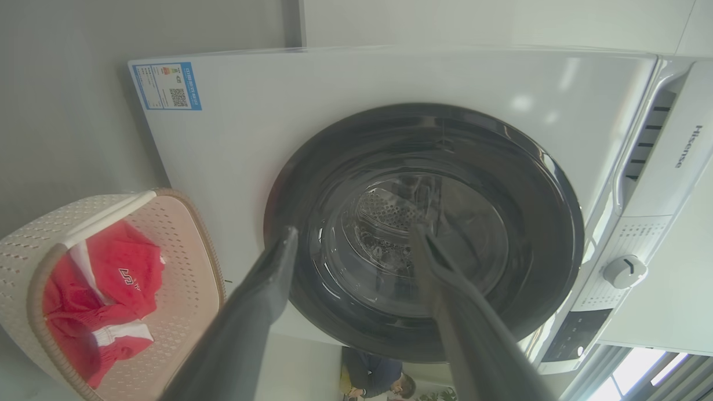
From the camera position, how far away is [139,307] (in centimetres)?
40.7

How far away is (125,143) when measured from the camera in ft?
1.516

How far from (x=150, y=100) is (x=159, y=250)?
24.1 centimetres

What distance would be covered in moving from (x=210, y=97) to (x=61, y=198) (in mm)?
246

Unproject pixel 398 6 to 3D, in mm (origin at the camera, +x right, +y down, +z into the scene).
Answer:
(130, -599, 887)

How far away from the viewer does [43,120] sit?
13.66 inches

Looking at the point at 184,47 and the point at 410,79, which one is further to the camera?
the point at 184,47

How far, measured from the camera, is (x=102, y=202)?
1.082 feet

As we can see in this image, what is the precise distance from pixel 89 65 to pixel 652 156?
0.778 metres

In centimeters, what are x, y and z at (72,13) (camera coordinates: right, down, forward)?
(-38.8, -25.7, 36.9)

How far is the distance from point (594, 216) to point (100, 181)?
0.732 m

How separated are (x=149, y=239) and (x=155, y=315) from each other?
0.521ft

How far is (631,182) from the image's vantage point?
0.362 m

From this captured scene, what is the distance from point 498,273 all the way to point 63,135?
664mm

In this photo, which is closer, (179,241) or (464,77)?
(464,77)

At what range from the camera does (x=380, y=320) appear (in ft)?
1.602

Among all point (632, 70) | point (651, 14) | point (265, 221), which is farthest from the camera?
point (651, 14)

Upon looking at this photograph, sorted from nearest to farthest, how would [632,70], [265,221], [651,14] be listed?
[632,70], [265,221], [651,14]

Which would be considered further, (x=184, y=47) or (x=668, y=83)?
(x=184, y=47)

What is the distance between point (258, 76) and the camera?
15.44 inches

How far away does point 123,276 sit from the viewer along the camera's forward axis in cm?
38.6

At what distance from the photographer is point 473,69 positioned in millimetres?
334

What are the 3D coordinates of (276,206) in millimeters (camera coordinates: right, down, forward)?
(-124, 9, 439)
